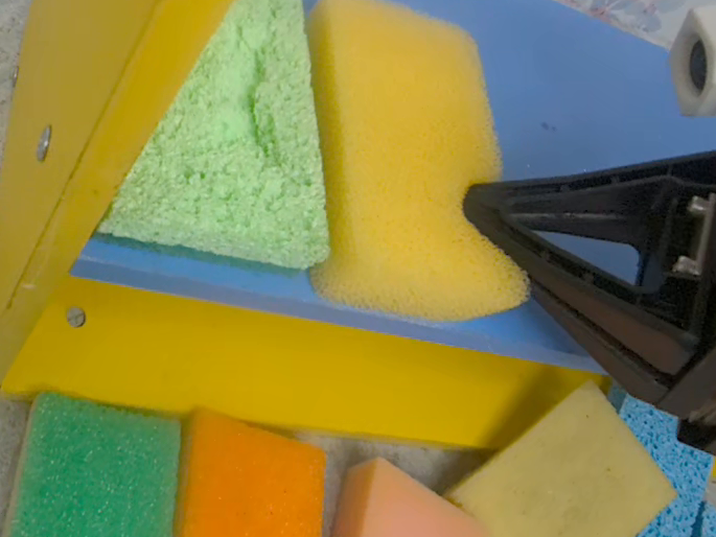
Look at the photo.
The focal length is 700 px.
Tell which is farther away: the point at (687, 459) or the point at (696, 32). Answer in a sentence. In this photo, of the point at (687, 459) and the point at (696, 32), the more distant one is the point at (687, 459).
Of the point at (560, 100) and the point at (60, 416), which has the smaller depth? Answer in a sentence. Between the point at (560, 100) and the point at (60, 416), the one that comes first in depth is the point at (60, 416).
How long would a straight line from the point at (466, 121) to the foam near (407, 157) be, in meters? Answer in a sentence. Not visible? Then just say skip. Taking depth into account, the point at (466, 121) and the foam near (407, 157) are 0.039m apart.
